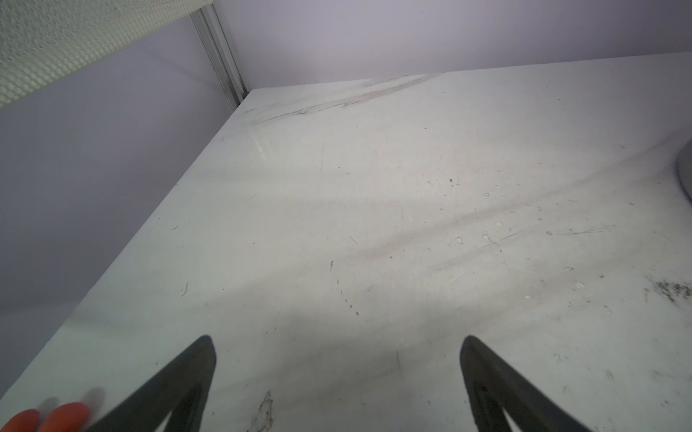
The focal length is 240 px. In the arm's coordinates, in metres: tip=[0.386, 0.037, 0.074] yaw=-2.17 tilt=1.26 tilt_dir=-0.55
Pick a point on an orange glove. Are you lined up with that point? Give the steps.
Orange glove: at (68, 417)
Spot straight below the gripper: (353, 388)
Gap right in the picture ≈ -0.158 m
Gap up in the picture ≈ -0.008 m
Picture right, in the arm's axes = (cos(yaw), sin(yaw)) = (cos(-2.17), sin(-2.17)) = (-0.564, -0.826)
Picture up, in the arm's axes = (-sin(yaw), cos(yaw)) = (0.826, -0.564)
Move = gap right × picture right + gap up × picture up = -0.158 × (-0.564, -0.826) + (-0.008) × (0.826, -0.564) = (0.083, 0.135) m
New position = tip + move = (0.386, 0.037) + (0.083, 0.135) = (0.469, 0.172) m
Length of the move = √(0.083² + 0.135²) = 0.158 m
Lined up (within 0.02 m)? 0.158 ≥ 0.02, so no
